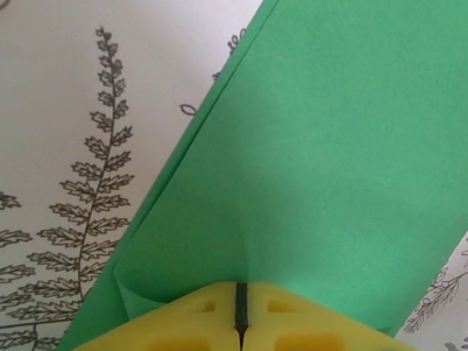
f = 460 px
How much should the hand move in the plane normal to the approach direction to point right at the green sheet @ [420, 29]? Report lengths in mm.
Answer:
Right 37 mm, then up 51 mm.
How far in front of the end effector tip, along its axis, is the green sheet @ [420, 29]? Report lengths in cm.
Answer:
2.4 cm.
